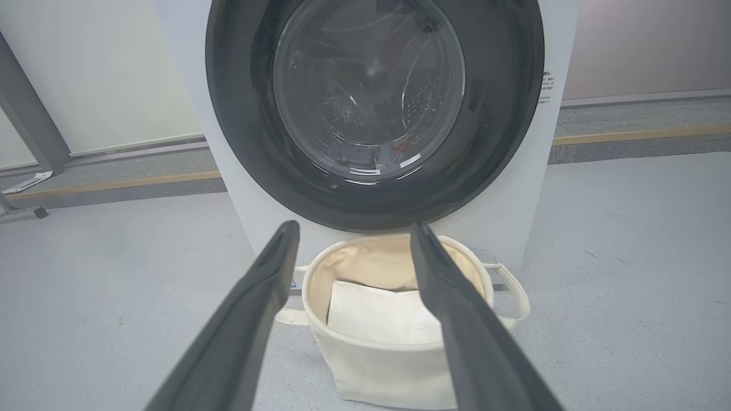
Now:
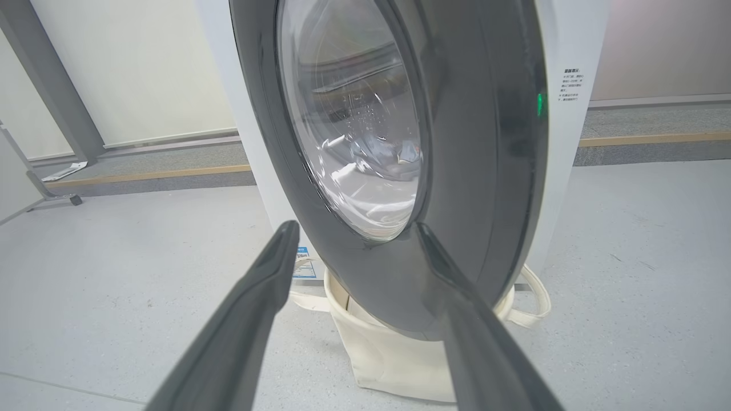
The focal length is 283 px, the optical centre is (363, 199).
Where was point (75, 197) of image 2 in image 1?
[40, 209]
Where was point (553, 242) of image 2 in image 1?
[531, 241]
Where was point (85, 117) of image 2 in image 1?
[48, 125]
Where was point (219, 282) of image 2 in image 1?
[194, 295]
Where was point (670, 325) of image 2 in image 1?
[645, 319]
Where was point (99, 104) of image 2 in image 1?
[62, 110]
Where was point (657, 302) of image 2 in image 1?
[631, 296]
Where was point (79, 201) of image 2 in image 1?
[43, 213]
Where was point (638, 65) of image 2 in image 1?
[606, 65]
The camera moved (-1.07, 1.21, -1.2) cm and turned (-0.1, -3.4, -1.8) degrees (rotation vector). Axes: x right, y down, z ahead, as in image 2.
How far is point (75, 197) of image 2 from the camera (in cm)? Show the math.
Match in image 1: (40, 209)
Lens distortion: too large to triangulate
Depth ≈ 150.3 cm
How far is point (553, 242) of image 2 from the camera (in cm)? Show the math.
Match in image 1: (531, 241)
Lens distortion: small
Corrected for the turn = (531, 241) rotated by (0.1, 3.4, 1.8) degrees = (553, 248)
Shift in y = 248 − 242 = 6 px, too small to triangulate
Depth ≈ 76.7 cm
